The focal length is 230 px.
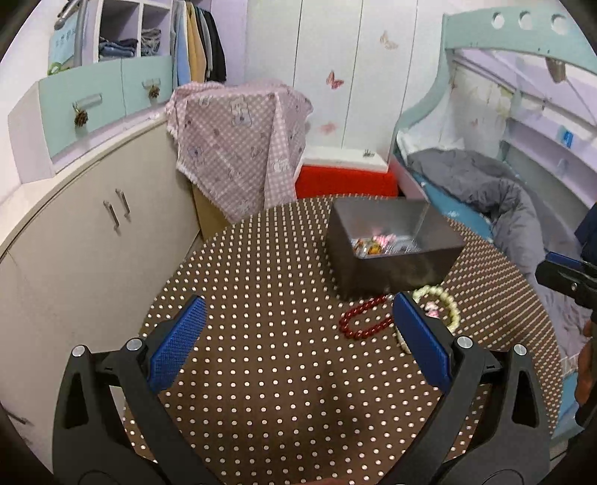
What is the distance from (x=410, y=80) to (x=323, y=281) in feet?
5.541

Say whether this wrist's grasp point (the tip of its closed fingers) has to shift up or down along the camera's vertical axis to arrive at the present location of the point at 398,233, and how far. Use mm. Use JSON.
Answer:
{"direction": "up", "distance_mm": 31}

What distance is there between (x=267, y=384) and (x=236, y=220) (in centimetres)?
97.9

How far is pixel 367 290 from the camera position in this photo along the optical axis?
0.223 meters

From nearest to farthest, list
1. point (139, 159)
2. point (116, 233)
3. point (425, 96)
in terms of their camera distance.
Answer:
1. point (116, 233)
2. point (139, 159)
3. point (425, 96)

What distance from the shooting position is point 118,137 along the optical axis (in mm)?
544

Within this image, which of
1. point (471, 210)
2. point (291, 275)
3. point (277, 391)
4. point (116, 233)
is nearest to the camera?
point (277, 391)

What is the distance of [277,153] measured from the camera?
86.5 cm

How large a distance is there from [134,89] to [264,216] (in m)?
0.817

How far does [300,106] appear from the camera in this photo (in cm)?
120.9

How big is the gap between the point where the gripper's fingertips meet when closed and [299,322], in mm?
95

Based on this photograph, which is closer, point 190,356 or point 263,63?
point 190,356

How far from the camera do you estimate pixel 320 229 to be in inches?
12.68

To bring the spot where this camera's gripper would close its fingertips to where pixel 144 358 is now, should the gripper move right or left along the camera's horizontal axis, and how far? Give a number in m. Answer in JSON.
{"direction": "left", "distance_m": 0.055}

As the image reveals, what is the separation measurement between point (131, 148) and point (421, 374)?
893mm

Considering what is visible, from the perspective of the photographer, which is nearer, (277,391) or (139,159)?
(277,391)

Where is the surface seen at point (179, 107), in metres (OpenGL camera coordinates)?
(-0.501, 0.516, -0.766)

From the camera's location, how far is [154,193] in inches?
29.82

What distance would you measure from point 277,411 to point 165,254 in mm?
933

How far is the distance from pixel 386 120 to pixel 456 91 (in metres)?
0.679

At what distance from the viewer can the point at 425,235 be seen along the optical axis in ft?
0.929

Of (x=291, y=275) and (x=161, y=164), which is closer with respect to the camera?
(x=291, y=275)

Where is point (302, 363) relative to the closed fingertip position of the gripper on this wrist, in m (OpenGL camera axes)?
(0.003, -0.080, -0.046)

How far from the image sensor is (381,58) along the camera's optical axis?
1170 millimetres

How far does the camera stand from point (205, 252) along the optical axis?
273 millimetres

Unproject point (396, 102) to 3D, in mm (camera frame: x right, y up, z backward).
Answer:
(698, 922, -1366)

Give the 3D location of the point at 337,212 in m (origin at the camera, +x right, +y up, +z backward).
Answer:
(0.039, 0.019, -0.240)
